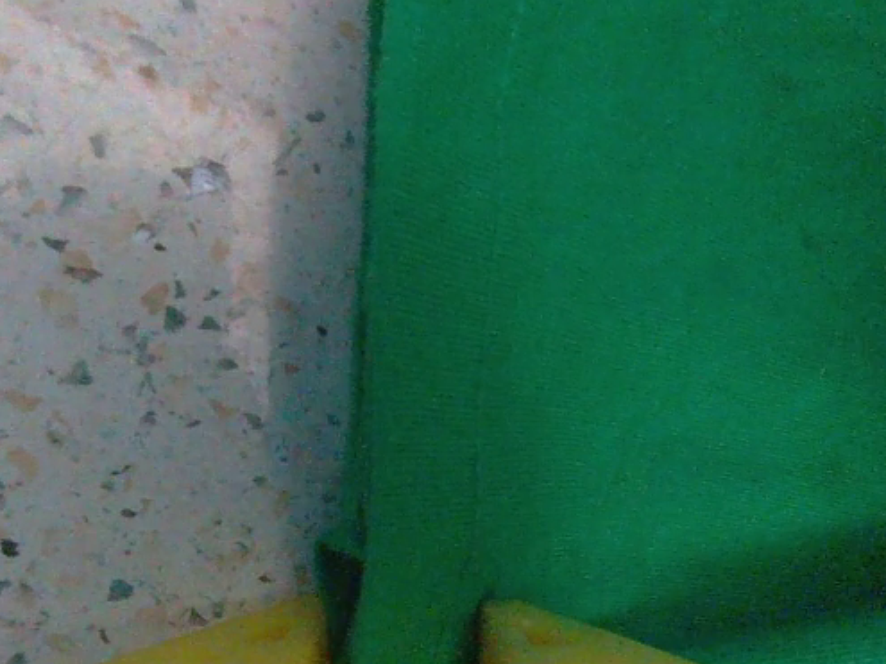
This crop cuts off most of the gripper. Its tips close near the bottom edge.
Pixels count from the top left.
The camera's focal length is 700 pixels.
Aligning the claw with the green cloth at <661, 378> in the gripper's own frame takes 3.6cm right and 2.8cm up.
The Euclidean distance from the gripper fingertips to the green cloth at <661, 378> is 5.0cm.
